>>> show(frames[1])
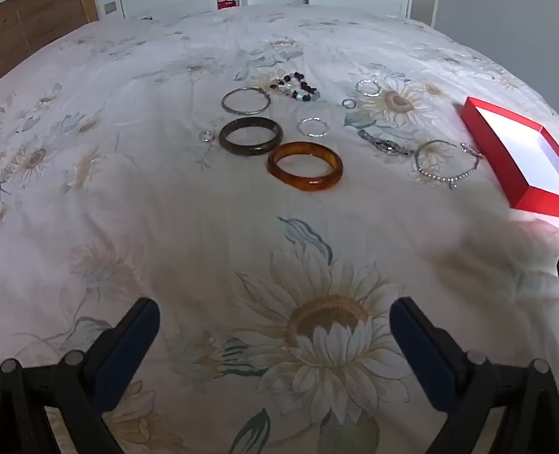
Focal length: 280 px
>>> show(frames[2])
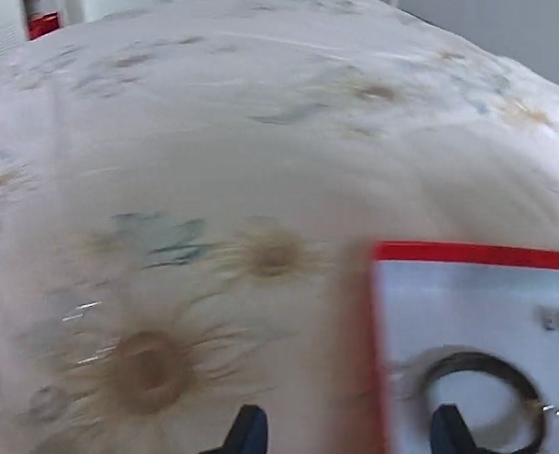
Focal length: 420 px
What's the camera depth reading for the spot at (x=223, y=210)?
approximately 0.308 m
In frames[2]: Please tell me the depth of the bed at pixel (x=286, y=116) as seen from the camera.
approximately 0.415 m
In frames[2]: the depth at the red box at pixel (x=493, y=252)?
approximately 0.239 m
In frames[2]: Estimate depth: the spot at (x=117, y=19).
approximately 0.948 m
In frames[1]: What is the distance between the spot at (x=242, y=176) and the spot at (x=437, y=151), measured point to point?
approximately 0.239 m
